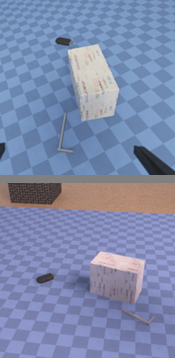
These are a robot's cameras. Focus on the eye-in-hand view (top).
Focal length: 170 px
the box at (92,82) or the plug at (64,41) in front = box
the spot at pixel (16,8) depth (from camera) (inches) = 21.7
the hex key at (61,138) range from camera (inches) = 11.2
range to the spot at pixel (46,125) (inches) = 11.9
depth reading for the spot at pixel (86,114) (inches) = 11.5
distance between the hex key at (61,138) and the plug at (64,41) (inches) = 9.4
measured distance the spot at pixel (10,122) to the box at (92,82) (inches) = 6.6
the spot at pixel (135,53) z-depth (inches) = 16.0
